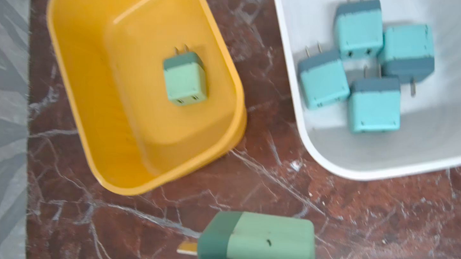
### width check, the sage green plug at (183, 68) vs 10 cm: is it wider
Nope

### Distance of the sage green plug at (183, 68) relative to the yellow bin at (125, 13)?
13.5 cm

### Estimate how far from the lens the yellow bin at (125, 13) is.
28.3 cm

